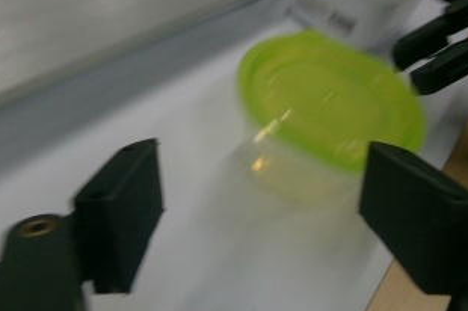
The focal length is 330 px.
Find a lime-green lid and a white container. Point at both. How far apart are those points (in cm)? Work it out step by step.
Lime-green lid: at (325, 73), depth ≈ 20.4 cm
White container: at (361, 15), depth ≈ 29.5 cm
Difference across the image ≈ 9.8 cm
Depth difference = 29.5 - 20.4 = 9.1 cm
Total distance = sqrt(difference across the image^2 + depth difference^2) = sqrt(9.8^2 + 9.1^2) = 13.4 cm
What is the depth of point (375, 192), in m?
0.10
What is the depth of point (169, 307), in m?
0.16
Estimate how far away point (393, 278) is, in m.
0.19
